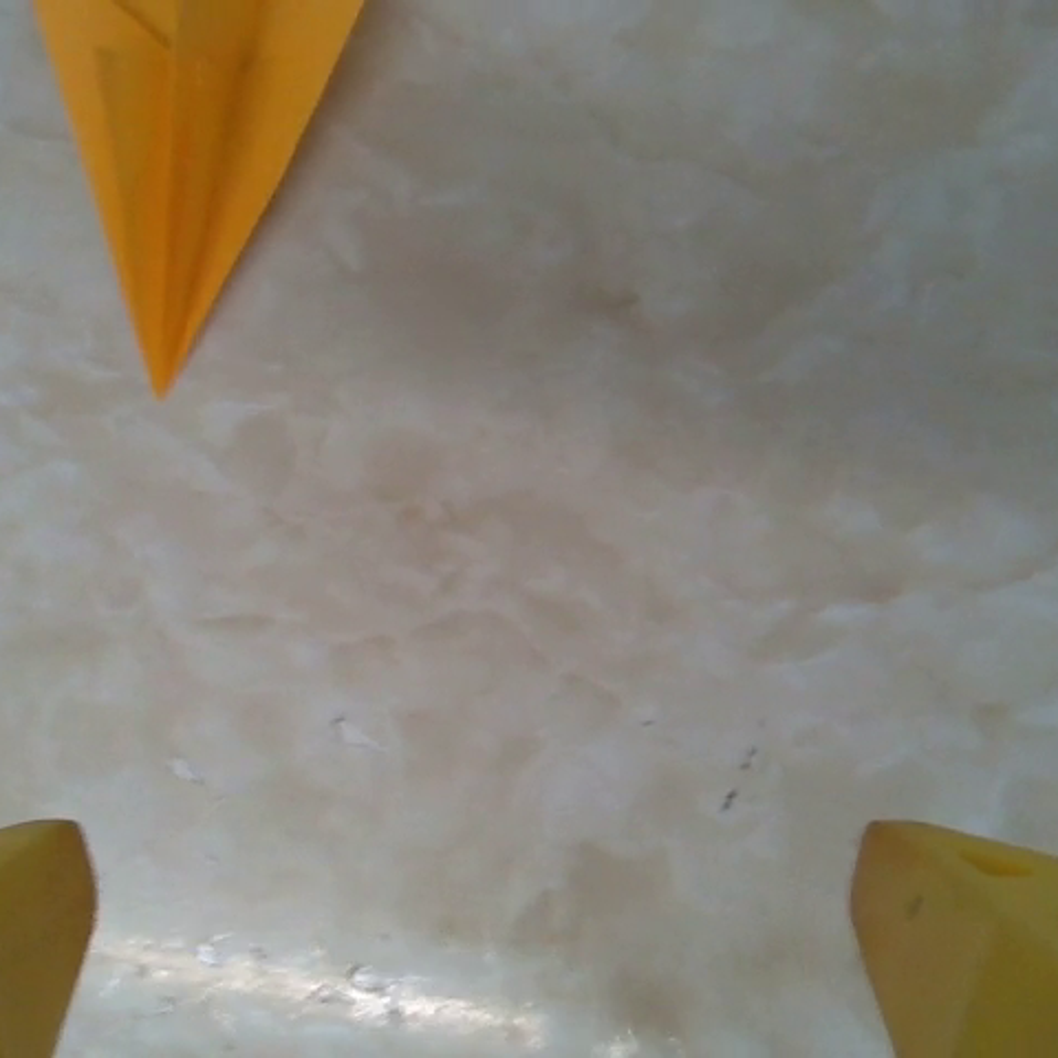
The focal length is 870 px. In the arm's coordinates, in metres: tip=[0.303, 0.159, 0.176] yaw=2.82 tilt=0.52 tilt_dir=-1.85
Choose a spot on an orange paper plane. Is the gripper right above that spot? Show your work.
Orange paper plane: at (192, 98)
Going straight down, the gripper lands at: (483, 692)
Error right in the picture ~ -0.083 m
Error up in the picture ~ 0.171 m
Picture right, in the arm's axes = (cos(yaw), sin(yaw)) = (cos(2.82), sin(2.82)) = (-0.949, 0.316)
Picture up, in the arm's axes = (-sin(yaw), cos(yaw)) = (-0.316, -0.949)
Move = error right * picture right + error up * picture up = -0.083 * (-0.949, 0.316) + 0.171 * (-0.316, -0.949) = (0.025, -0.189) m
New position = tip + move = (0.303, 0.159) + (0.025, -0.189) = (0.328, -0.030) m
Distance to move = sqrt(0.025**2 + (-0.189)**2) = 0.191 m
Lined up (within 0.02 m)? 0.191 >= 0.02, so no
